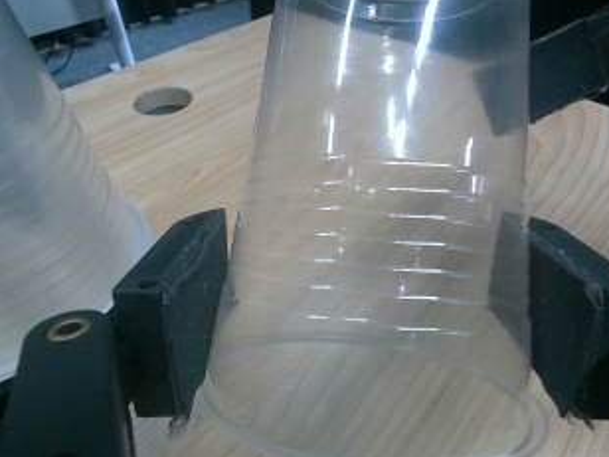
estimated depth of the spot at pixel (606, 109) ... 35.9 cm
spatial distance the spot at pixel (188, 208) to the spot at pixel (606, 109) ... 35.6 cm
greater camera distance (the spot at pixel (32, 392), the spot at pixel (117, 99)) ... the spot at pixel (117, 99)
farther from camera (the spot at pixel (190, 325) vs the spot at pixel (188, 208)) ... the spot at pixel (188, 208)
